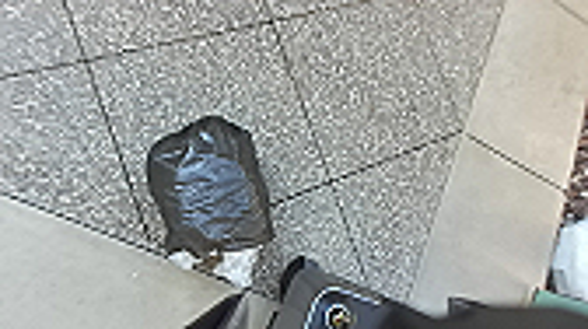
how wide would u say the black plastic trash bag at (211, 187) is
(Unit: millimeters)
232 mm

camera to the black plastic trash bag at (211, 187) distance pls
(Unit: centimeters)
70.0 cm

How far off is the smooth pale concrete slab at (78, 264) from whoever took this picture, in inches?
32.3 in

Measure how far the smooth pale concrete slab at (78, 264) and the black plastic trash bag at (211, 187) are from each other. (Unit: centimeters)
44.7 cm

